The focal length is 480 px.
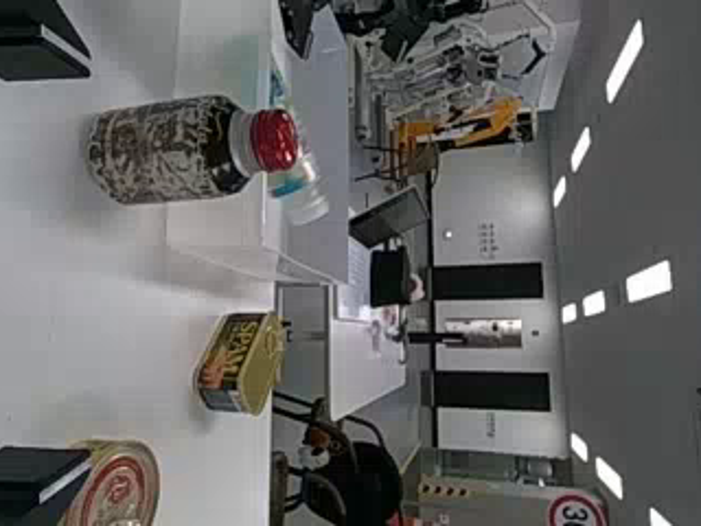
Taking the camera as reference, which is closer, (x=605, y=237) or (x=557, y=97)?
(x=605, y=237)

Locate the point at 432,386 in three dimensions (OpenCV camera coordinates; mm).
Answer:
(1538, 2339, 9083)

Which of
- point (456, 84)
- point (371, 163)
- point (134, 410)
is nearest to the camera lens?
point (134, 410)

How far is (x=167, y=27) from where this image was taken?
1.295ft

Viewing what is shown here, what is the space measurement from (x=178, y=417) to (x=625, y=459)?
6472mm

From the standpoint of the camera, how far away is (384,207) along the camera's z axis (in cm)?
127.9

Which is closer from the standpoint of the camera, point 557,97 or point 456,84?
point 456,84

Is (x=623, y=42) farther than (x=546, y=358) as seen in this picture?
No

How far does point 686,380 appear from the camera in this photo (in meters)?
4.081

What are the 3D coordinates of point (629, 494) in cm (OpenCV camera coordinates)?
(314.1, 260.9, 549.4)

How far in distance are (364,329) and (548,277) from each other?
7.793 metres

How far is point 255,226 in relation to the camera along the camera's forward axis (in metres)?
0.369

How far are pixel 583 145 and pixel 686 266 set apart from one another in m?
3.193

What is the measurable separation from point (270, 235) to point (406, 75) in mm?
4855

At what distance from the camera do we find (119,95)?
1.102 ft

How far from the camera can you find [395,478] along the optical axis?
64.21 inches

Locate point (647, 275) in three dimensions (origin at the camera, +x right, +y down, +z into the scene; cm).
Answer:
(293.7, 11.8, 483.8)

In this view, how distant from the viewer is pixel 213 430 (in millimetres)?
449

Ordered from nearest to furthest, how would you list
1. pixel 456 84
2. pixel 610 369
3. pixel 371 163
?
pixel 456 84, pixel 371 163, pixel 610 369

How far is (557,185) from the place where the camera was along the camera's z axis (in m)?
8.243

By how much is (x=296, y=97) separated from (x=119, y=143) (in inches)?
15.36

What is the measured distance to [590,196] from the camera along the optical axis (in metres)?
6.614

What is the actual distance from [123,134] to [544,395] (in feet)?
30.939
